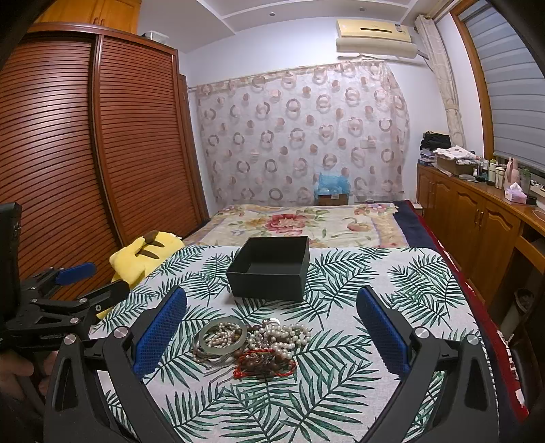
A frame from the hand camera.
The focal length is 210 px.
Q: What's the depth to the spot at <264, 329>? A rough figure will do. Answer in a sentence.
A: The depth is 27 centimetres.
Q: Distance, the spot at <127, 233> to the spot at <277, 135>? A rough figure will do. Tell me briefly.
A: Around 175 centimetres, point to point.
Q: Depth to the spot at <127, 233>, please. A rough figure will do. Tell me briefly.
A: Depth: 89 centimetres.
